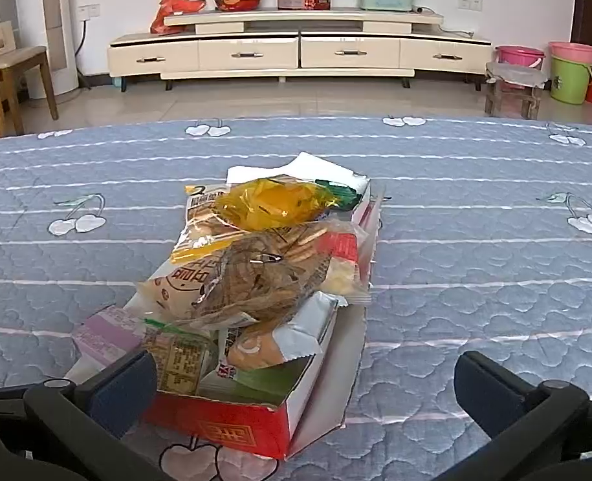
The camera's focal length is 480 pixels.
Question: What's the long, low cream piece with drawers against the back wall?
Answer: A TV cabinet

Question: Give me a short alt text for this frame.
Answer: Open box of packaged snacks on a quilted cover

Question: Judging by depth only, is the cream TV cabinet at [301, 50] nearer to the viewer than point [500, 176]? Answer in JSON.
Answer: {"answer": false}

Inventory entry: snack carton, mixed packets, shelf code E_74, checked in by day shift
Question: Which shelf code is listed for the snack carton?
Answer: The snack carton's shelf code is E_74.

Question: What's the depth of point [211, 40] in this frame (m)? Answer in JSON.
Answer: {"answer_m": 2.51}

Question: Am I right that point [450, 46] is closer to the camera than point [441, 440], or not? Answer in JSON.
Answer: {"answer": false}

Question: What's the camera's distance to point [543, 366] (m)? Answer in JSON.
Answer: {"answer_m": 0.28}

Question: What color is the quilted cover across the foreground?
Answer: It's blue-grey with white stripes.

